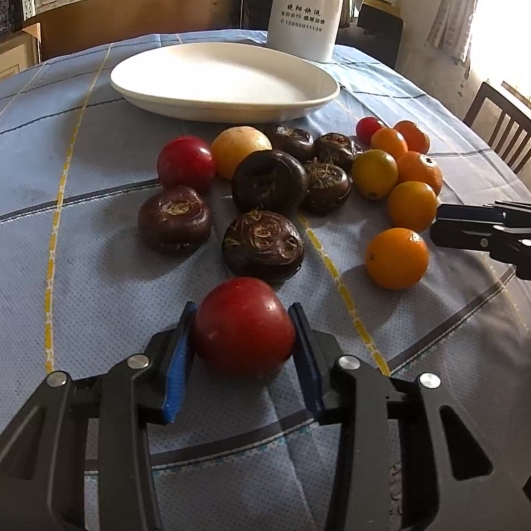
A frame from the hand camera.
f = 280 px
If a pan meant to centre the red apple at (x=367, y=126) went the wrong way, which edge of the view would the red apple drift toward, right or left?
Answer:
right
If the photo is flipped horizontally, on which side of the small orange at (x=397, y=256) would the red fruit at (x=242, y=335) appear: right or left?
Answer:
right
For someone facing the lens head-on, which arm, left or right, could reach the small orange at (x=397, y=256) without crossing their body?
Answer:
left
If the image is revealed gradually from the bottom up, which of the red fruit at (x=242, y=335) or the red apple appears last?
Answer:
the red apple
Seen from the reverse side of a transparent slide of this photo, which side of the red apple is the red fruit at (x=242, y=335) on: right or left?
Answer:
right
